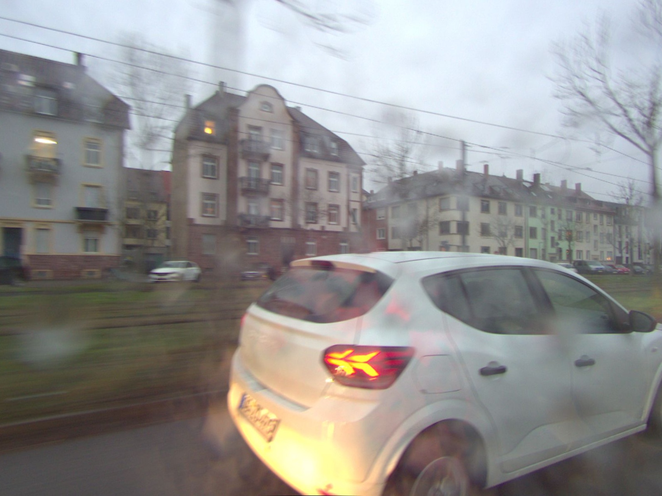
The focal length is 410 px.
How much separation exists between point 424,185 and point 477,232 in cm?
3717

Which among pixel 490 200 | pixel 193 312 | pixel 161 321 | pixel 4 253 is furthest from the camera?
pixel 490 200

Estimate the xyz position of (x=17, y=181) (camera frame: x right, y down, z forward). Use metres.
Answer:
(-23.18, -4.73, 29.30)

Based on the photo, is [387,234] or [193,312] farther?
[387,234]

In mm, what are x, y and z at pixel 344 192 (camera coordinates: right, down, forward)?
(1456, -5880, 45072)

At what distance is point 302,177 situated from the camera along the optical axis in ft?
139

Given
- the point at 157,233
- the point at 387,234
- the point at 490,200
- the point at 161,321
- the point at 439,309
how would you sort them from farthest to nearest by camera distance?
the point at 157,233
the point at 387,234
the point at 490,200
the point at 161,321
the point at 439,309

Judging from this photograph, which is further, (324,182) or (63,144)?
(324,182)

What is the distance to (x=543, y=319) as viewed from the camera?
2.63m

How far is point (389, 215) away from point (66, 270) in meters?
45.4

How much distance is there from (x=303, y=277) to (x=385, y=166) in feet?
67.4

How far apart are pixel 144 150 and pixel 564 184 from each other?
26905 millimetres

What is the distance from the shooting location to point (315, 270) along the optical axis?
1.92 metres

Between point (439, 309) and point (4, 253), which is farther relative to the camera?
point (4, 253)

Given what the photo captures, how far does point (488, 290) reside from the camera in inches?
98.8

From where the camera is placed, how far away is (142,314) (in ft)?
29.5

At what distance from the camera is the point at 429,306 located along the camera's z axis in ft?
7.78

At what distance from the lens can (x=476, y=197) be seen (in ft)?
187

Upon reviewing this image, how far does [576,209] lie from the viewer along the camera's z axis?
235 feet

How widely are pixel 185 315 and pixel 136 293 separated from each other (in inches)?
243

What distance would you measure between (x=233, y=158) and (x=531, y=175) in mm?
29052

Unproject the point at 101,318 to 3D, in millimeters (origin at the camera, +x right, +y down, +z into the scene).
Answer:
(-4826, 1419, 8360)

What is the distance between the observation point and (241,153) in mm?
5326
